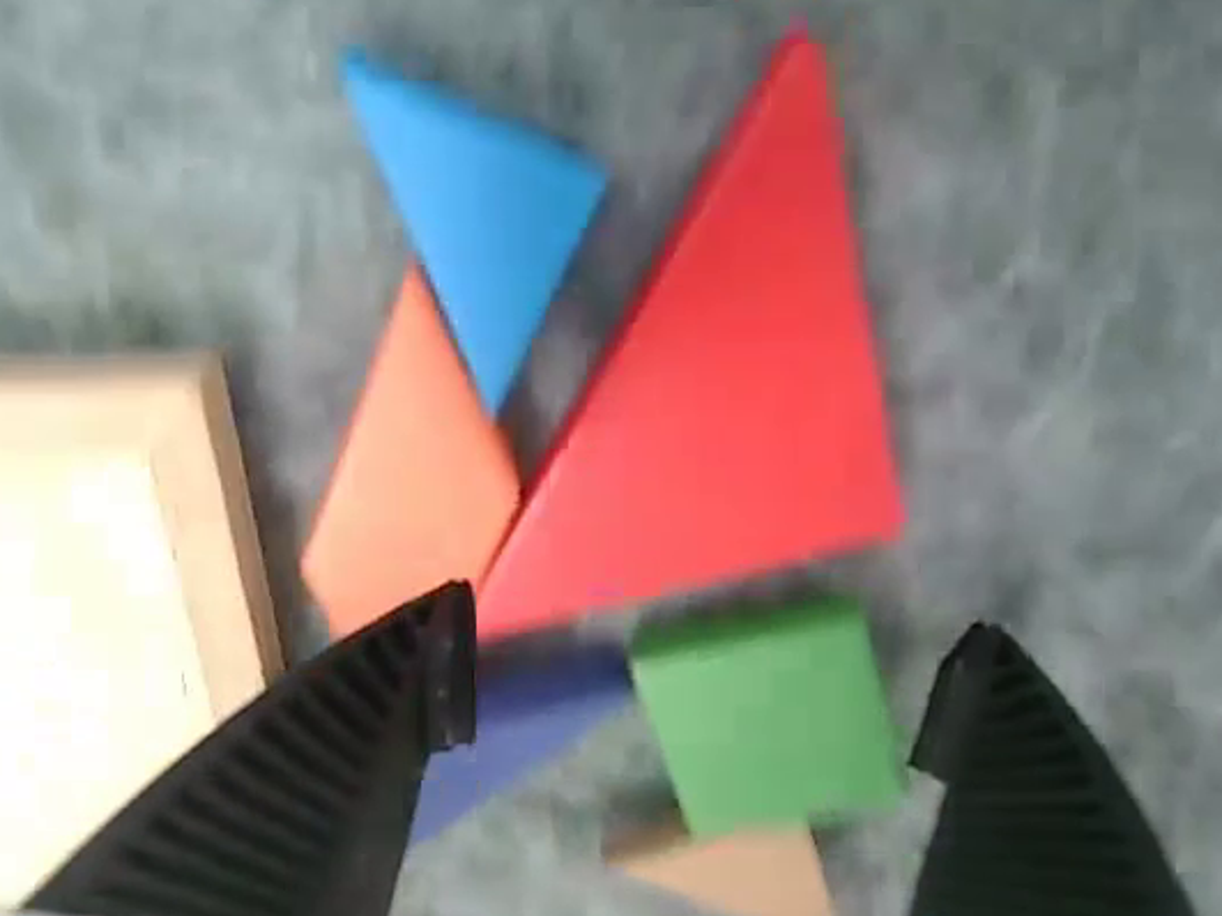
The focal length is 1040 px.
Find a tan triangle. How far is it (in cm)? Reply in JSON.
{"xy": [744, 875], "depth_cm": 17.9}
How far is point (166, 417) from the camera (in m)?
0.141
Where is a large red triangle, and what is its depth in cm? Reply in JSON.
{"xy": [721, 390], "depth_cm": 13.7}
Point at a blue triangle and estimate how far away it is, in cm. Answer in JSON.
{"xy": [479, 208], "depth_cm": 12.7}
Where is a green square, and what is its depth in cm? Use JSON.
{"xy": [772, 712], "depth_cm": 16.2}
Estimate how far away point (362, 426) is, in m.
0.146
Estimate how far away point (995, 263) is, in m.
0.138
